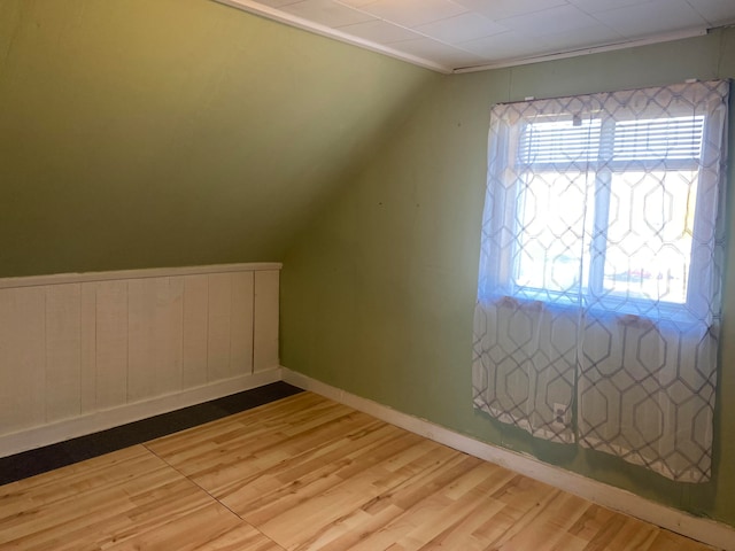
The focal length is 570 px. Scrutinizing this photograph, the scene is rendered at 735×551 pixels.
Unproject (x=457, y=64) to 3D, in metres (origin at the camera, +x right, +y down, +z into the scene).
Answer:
(0.47, -1.11, 3.00)

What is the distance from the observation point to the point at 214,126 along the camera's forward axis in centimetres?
267

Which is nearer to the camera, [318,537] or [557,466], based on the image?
[318,537]

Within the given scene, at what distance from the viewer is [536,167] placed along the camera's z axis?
110 inches

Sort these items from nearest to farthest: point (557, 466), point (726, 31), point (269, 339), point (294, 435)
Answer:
1. point (726, 31)
2. point (557, 466)
3. point (294, 435)
4. point (269, 339)

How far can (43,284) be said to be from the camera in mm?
3076

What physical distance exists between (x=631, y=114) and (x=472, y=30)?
2.58ft

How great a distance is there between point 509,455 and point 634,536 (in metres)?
0.72

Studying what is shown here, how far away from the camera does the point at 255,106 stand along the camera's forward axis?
268cm

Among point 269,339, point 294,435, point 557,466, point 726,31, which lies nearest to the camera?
point 726,31

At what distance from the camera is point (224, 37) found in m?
2.25

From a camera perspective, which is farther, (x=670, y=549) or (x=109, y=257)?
(x=109, y=257)

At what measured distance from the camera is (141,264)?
3.42 meters

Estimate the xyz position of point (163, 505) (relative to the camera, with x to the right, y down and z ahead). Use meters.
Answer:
(-0.94, 1.06, 2.62)

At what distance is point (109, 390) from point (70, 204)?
4.16 feet

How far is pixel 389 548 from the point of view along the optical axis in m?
2.39

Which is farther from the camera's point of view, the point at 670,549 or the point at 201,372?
the point at 201,372

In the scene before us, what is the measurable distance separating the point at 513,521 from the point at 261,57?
234 centimetres

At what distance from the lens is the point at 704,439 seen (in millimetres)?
2400

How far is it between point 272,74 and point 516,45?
111 centimetres

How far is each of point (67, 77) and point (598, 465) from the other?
283 cm

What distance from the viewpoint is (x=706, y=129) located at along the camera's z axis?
2.31m

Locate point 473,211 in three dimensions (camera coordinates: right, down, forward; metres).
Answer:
(0.58, -0.35, 3.09)
